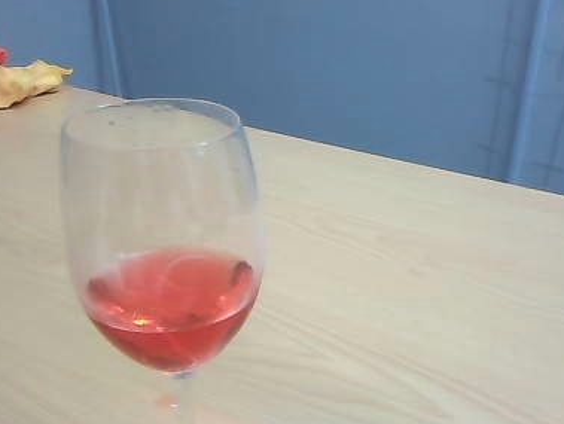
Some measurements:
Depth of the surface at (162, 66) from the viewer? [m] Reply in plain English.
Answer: From the lens, the surface at (162, 66) is about 2.423 m away.
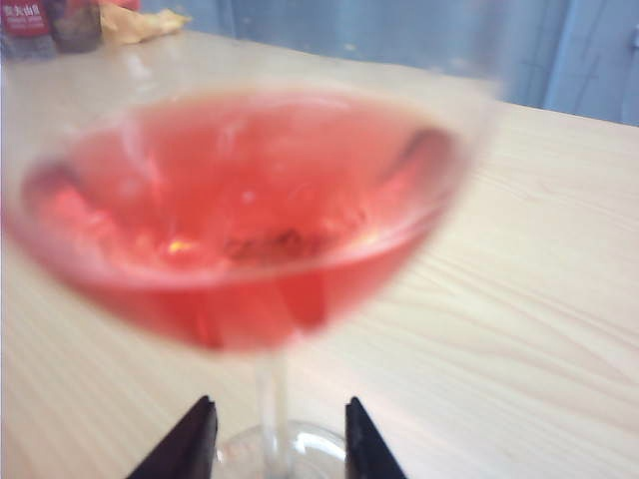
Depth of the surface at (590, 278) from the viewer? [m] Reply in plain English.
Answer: From the lens, the surface at (590, 278) is about 0.253 m away.
